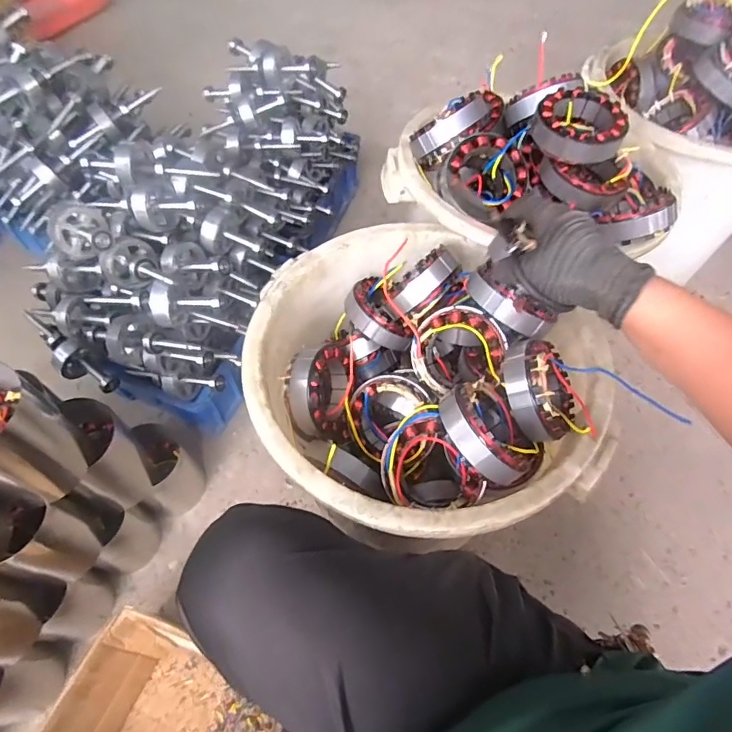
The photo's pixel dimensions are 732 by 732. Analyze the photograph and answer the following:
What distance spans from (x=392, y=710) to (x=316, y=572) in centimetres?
12.6

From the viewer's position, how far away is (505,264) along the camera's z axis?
50.4 centimetres

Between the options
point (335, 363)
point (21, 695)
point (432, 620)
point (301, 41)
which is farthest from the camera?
point (301, 41)

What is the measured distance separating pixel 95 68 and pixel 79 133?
0.141 meters

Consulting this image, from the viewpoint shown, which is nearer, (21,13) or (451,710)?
(451,710)

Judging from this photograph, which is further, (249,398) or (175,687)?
(175,687)

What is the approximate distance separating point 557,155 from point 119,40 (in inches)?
79.58

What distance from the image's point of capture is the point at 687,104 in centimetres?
82.7

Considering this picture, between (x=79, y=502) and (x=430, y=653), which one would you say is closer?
(x=430, y=653)

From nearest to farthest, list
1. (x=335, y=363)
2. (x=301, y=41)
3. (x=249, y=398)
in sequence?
1. (x=249, y=398)
2. (x=335, y=363)
3. (x=301, y=41)

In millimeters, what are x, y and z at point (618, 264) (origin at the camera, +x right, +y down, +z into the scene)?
(224, -90, 428)

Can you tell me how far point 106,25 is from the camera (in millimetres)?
1976

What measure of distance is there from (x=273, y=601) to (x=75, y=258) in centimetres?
64.9

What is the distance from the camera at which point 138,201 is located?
759 millimetres

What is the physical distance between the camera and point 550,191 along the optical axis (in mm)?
654

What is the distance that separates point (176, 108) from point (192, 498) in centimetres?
140.9

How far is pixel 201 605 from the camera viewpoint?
1.356 ft

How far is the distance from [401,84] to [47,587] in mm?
1718

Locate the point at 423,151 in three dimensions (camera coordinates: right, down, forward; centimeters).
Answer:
(8.4, -30.6, 70.3)

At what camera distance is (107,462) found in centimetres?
72.1

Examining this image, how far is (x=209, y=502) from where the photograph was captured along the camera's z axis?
0.935 meters

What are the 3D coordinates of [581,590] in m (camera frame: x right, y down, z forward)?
(0.387, 0.402, 0.853)

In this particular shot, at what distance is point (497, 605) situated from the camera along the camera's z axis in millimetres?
473
